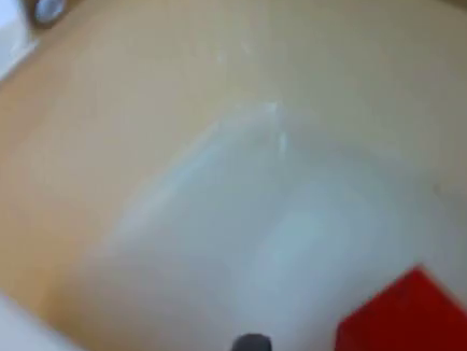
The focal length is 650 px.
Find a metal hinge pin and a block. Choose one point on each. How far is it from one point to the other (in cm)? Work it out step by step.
Metal hinge pin: at (51, 4), depth ≈ 26.9 cm
Block: at (413, 346), depth ≈ 27.7 cm
Gap in the image plane ≈ 20.5 cm
Depth gap = 27.7 - 26.9 = 0.8 cm
Total distance = sqrt(gap in the image plane^2 + depth gap^2) = sqrt(20.5^2 + 0.8^2) = 20.5 cm
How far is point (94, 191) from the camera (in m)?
0.341
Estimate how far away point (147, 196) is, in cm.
37.5
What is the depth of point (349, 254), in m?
0.356
